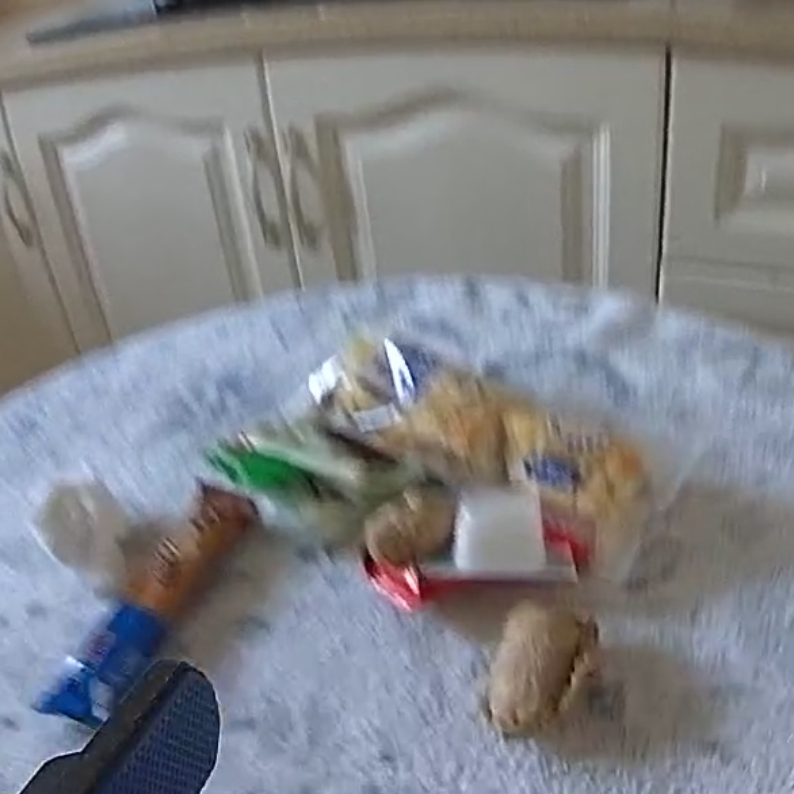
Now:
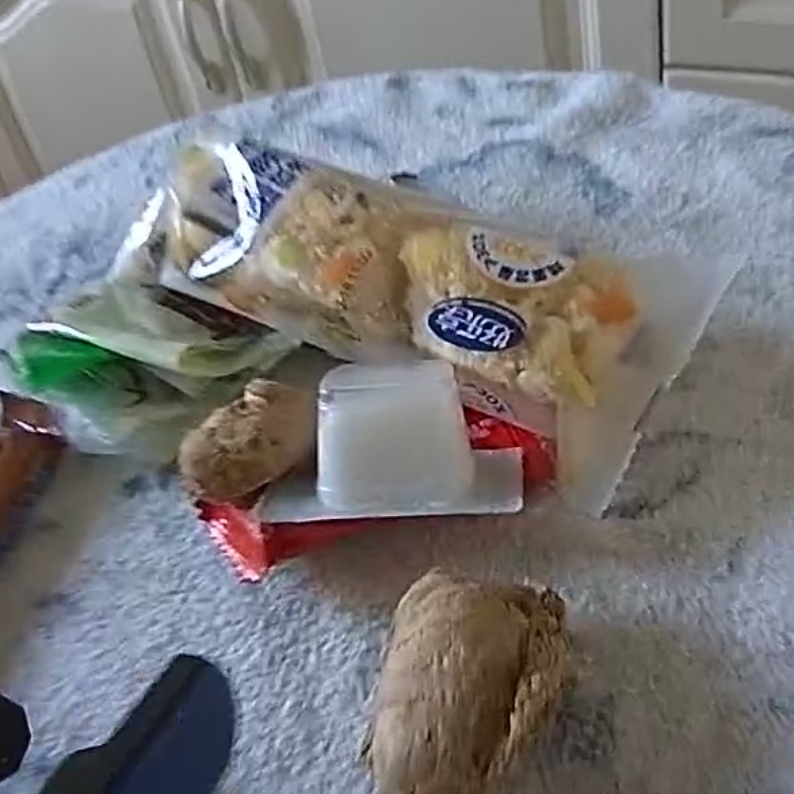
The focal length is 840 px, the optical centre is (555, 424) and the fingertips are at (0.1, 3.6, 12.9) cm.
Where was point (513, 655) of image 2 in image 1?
[574, 647]
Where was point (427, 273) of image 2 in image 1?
[521, 435]
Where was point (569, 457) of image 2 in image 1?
[601, 551]
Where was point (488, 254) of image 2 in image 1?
[559, 427]
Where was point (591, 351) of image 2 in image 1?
[617, 491]
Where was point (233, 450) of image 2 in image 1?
[405, 534]
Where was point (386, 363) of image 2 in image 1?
[494, 489]
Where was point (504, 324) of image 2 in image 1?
[568, 471]
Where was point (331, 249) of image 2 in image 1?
[462, 418]
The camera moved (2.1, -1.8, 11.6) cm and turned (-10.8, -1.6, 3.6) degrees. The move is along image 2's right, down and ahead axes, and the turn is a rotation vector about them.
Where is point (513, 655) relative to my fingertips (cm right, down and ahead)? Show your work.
In image 1: (574, 647)
Lens distortion: small
Without the rotation = (574, 647) rotated by (10.8, 1.6, -3.6) degrees = (605, 482)
Shift in y = 482 - 655 = -173 px
Pixels from centre = 482 - 424 = 58 px
Depth = (focal length × move down - pixels from centre × move ahead) / shift = (840 × (-1.8) - 58 × 11.6) / (-173) = (-1512 - 672.8) / (-173) = -2184.8 / (-173) = 12.6 cm
Right of the camera = (x - centre x) × depth / focal length = (513 - 555) × 12.6 / 840 = -0.6 cm
Down from the camera = (y - centre y) × depth / focal length = (655 - 424) × 12.6 / 840 = 3.5 cm
From the fingertips = (right, down, depth) - fingertips = (-0.6, 3.5, 12.6) - (0.1, 3.6, 12.9) = (-0.7, -0.1, -0.3) cm
Between the fingers? yes
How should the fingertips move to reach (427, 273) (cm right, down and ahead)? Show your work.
In image 1: (521, 435)
Lens distortion: small
Without the rotation = (521, 435) rotated by (10.8, 1.6, -3.6) degrees = (540, 277)
Shift in x = 540 - 427 = 113 px
Pixels from centre = 540 - 555 = -15 px
Depth = (focal length × move right - pixels from centre × move ahead) / shift = (840 × 2.1 - (-15) × 11.6) / 113 = (1764 - (-174)) / 113 = 1938 / 113 = 17.2 cm
Right of the camera = (x - centre x) × depth / focal length = (427 - 555) × 17.2 / 840 = -2.6 cm
Down from the camera = (y - centre y) × depth / focal length = (273 - 424) × 17.2 / 840 = -3.1 cm
From the fingertips = (right, down, depth) - fingertips = (-2.6, -3.1, 17.2) - (0.1, 3.6, 12.9) = (-2.7, -6.7, 4.3) cm
Between the fingers? no
